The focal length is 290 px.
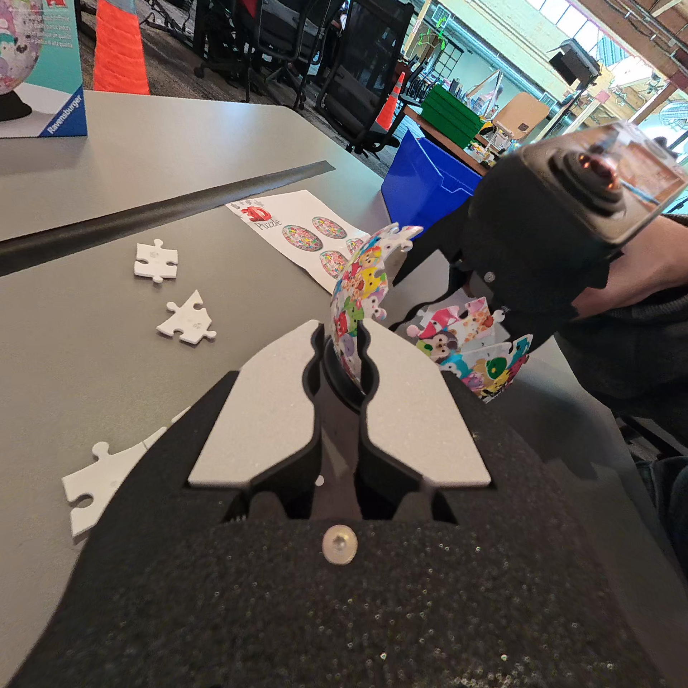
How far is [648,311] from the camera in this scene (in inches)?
7.88

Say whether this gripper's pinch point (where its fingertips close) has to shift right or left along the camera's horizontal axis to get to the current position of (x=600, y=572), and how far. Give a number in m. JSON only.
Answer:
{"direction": "right", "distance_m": 0.045}

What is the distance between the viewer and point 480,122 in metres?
1.31

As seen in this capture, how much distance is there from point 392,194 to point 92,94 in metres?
0.39

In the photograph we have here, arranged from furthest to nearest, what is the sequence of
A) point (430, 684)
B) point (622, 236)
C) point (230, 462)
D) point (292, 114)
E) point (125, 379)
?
point (292, 114) > point (125, 379) > point (622, 236) > point (230, 462) > point (430, 684)

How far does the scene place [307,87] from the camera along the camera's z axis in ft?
12.01

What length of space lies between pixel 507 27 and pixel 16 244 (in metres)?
7.47

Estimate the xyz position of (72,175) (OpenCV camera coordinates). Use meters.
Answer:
(-0.202, -0.126, 0.215)

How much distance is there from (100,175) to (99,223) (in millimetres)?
61

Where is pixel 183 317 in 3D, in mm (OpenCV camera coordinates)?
(-103, -17, 186)

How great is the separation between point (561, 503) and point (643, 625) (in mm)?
301

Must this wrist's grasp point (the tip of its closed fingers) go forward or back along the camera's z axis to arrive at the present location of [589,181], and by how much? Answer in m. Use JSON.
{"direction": "back", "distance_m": 0.057}

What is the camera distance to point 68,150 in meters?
0.23

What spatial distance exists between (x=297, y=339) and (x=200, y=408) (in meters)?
0.04

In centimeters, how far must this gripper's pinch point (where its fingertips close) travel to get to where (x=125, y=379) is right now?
11.6

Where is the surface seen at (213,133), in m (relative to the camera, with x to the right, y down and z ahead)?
(-0.164, -0.264, 0.362)

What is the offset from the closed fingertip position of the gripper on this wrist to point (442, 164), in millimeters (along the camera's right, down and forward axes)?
(185, -326, 397)

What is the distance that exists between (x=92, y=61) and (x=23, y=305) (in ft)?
8.17

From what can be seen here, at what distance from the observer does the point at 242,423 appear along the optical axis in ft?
0.25

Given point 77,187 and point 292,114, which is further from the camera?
point 292,114

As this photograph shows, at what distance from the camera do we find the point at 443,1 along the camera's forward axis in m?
4.73

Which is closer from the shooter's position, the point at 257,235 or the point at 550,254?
the point at 550,254

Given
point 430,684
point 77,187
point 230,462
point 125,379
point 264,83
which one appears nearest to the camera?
point 430,684

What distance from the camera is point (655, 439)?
568mm

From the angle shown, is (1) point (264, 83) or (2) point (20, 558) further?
(1) point (264, 83)

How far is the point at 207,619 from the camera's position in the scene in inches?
1.62

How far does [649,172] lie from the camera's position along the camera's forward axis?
0.10 meters
